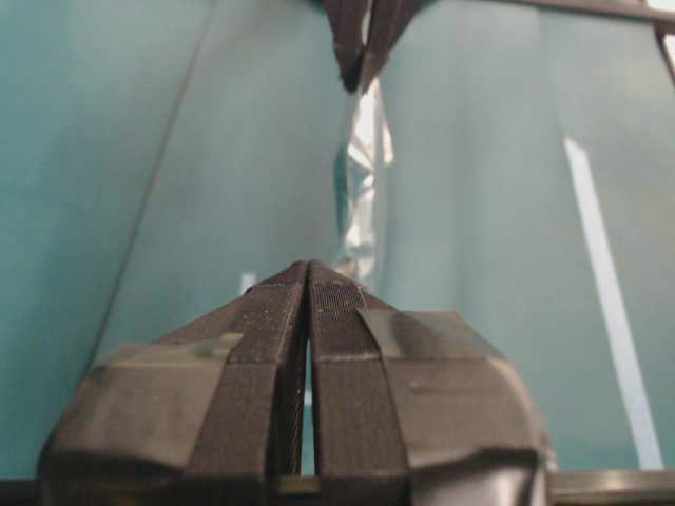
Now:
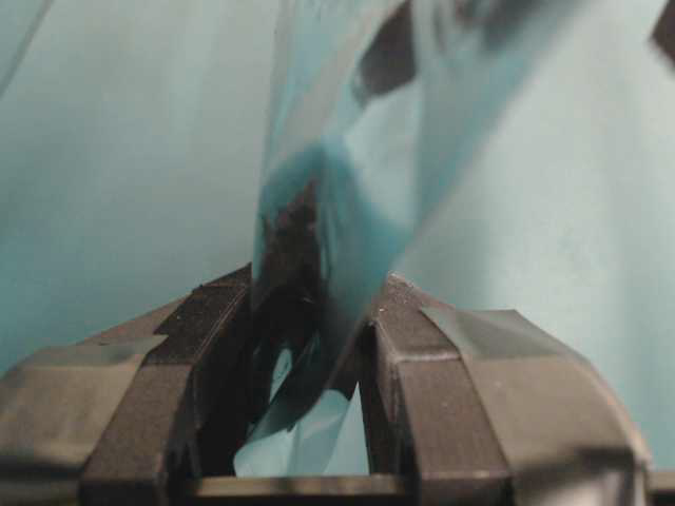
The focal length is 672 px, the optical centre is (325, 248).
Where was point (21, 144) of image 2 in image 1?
[191, 221]
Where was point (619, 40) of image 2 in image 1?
[471, 174]
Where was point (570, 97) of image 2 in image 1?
[442, 202]
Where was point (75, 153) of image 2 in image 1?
[215, 224]
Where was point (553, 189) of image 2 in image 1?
[428, 242]
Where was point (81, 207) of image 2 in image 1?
[220, 246]
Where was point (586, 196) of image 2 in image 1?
[444, 245]
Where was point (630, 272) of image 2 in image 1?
[459, 277]
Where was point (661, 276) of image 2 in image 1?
[473, 279]
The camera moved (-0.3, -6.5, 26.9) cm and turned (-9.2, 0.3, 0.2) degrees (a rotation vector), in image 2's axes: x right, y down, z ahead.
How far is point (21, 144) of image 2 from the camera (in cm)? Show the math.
In image 1: (191, 221)
Lens distortion: small
With the camera's turn undone = (191, 221) rotated by (9.2, -0.3, -0.2) degrees = (184, 112)
Disparity in x = 184 − 21 = 163 px
Pixels from centre = 184 − 325 = -141 px
Depth = (focal length × move right − pixels from centre × move ahead) ÷ disparity = (672 × (-0.3) − (-141) × 26.9) ÷ 163 = (-201.6 − (-3792.9)) ÷ 163 = 3591.3 ÷ 163 = 22.0 cm
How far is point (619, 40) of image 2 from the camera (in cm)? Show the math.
In image 1: (471, 174)
Lens distortion: small
With the camera's turn undone = (471, 174) rotated by (9.2, -0.3, -0.2) degrees = (471, 61)
Disparity in x = 471 − 619 = -148 px
Pixels from centre = 471 − 325 = 146 px
Depth = (focal length × move right − pixels from centre × move ahead) ÷ disparity = (672 × (-0.3) − 146 × 26.9) ÷ (-148) = (-201.6 − 3927.4) ÷ (-148) = -4129 ÷ (-148) = 27.9 cm
